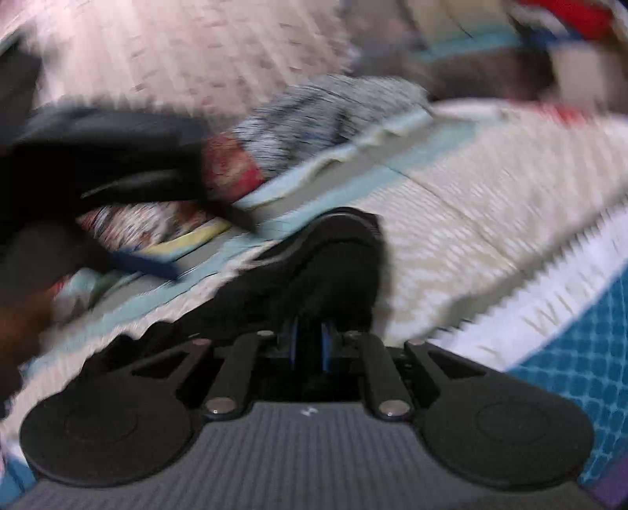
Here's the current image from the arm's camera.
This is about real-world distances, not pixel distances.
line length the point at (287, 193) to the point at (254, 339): 54.3 centimeters
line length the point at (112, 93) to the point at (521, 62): 160.5 centimeters
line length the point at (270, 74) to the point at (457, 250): 129.9 centimeters
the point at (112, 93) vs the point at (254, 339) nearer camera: the point at (254, 339)
